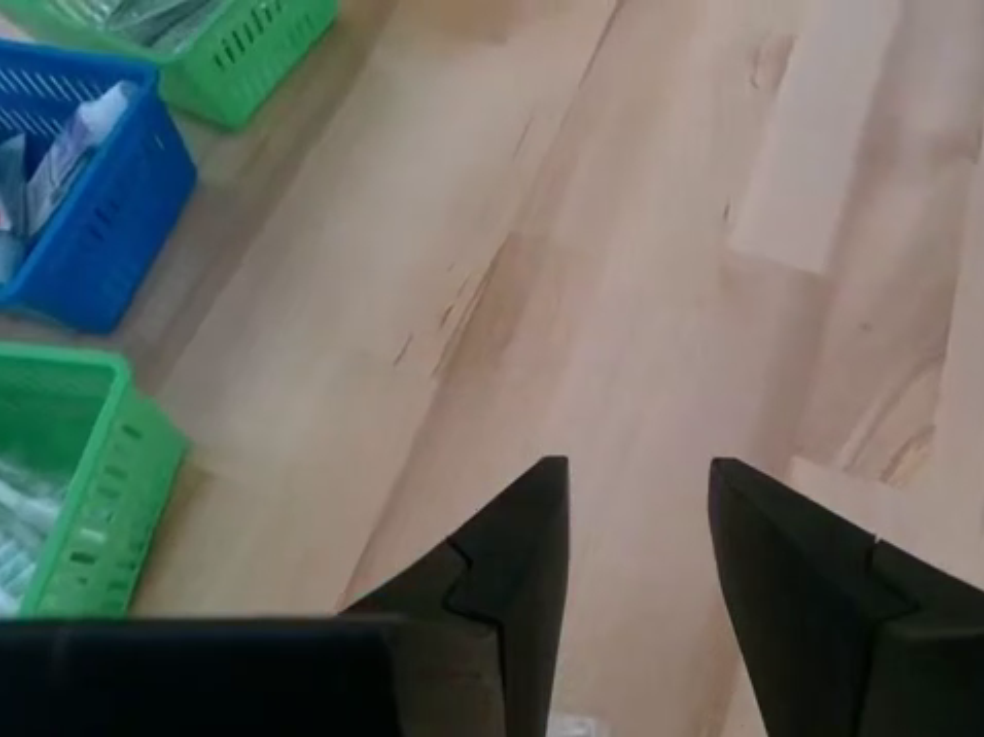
> How far is the green bin @ (48, 402) beyond where the jaws currently end, along the gripper axis?
Estimated 121 mm.
> Estimate the left/right move needed to align the gripper with the blue bin @ (25, 83).
It's 254 mm to the left.
> How far left or right should I steer the arm to line up with the green bin @ (48, 402)?
It comes to 201 mm to the left.
> Along the gripper's pointing direction, how far is the fingertip plane from the blue bin @ (25, 83)?
Roughly 217 mm.
> Does pointing the jaws straight at the blue bin @ (25, 83) require an upward or a downward shift in the gripper camera image?
Up, as the camera sees it.
